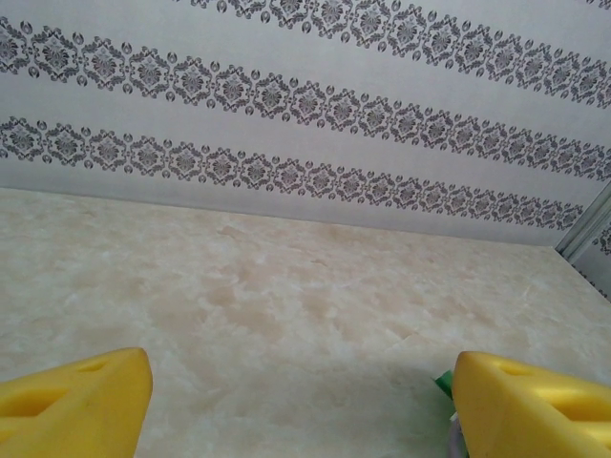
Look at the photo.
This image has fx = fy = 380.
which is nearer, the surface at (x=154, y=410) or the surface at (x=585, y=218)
The closer one is the surface at (x=154, y=410).
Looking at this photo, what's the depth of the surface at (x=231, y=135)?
The camera is 61.2 cm from the surface at (x=231, y=135).
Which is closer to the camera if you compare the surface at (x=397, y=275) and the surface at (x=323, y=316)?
That's the surface at (x=323, y=316).
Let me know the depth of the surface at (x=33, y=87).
52.5 cm, roughly.
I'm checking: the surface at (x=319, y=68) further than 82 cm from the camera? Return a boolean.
False
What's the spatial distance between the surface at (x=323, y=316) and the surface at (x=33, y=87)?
My estimate is 52.0 cm.
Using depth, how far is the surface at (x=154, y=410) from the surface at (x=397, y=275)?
42.3 cm or so.
